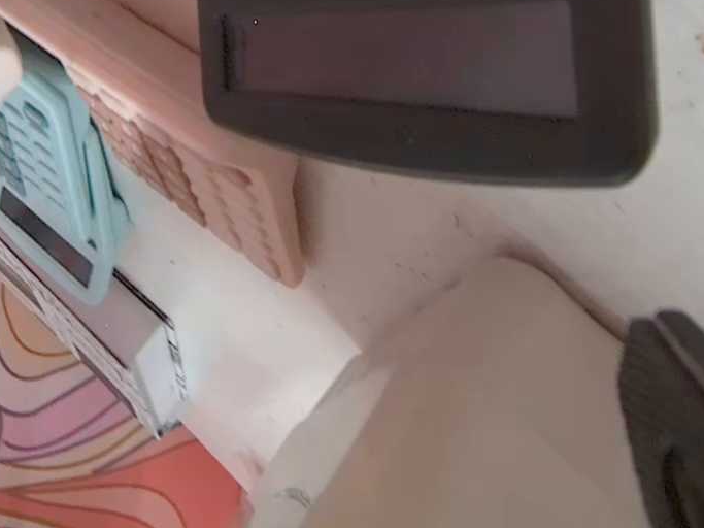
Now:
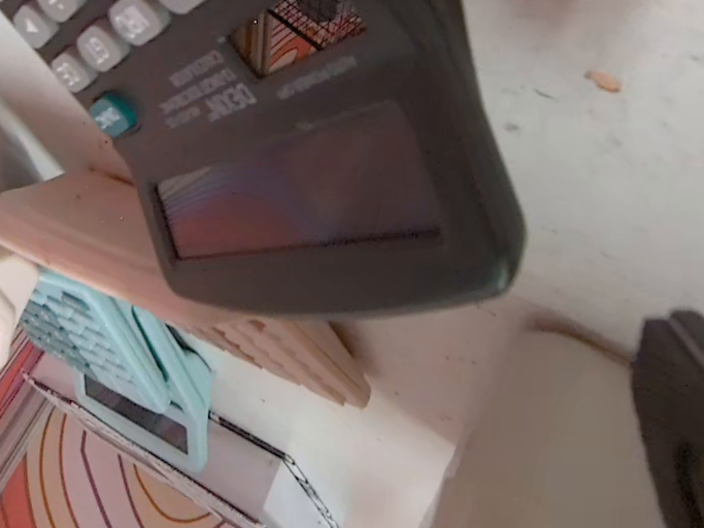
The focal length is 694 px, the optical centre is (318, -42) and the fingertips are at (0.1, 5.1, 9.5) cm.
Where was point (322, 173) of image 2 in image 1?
[442, 44]
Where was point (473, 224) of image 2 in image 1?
[611, 125]
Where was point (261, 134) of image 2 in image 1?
out of view
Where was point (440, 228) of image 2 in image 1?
[573, 119]
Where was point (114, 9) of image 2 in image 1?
out of view
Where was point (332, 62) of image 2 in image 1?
out of view
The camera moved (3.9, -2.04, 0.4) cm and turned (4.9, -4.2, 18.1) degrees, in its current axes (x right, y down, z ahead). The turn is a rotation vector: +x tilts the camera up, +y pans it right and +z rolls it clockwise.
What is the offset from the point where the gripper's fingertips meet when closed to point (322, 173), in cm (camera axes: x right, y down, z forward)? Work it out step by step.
Same point in image 1: (442, 44)
Lens distortion: small
Corrected for the turn = (442, 44) rotated by (-4.9, 4.2, -18.1) degrees = (527, 54)
Shift in x = 527 - 322 = 205 px
Pixels from centre = 527 - 318 = 209 px
Depth = (focal length * move right - pixels from centre * move ahead) / shift = (694 * 3.9 - 209 * 0.4) / 205 = (2706.6 - 83.6) / 205 = 2623 / 205 = 12.8 cm
Right of the camera: about 0.1 cm
Down from the camera: about 3.7 cm
From the fingertips = (right, down, depth) - fingertips = (0.1, 3.7, 12.8) - (0.1, 5.1, 9.5) = (0.0, -1.4, 3.3) cm
If I closed now, would that point be between the fingertips? no
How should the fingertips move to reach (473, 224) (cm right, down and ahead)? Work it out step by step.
Same point in image 1: (611, 125)
Lens distortion: small
Corrected for the turn = (611, 125) rotated by (-4.9, 4.2, -18.1) degrees = (728, 81)
Shift in x = 728 - 473 = 255 px
Pixels from centre = 728 - 318 = 410 px
Depth = (focal length * move right - pixels from centre * move ahead) / shift = (694 * 3.9 - 410 * 0.4) / 255 = (2706.6 - 164) / 255 = 2542.6 / 255 = 10.0 cm
Right of the camera: about 2.2 cm
Down from the camera: about 3.6 cm
From the fingertips = (right, down, depth) - fingertips = (2.2, 3.6, 10.0) - (0.1, 5.1, 9.5) = (2.1, -1.5, 0.5) cm
If I closed now, would that point be between the fingertips? maybe
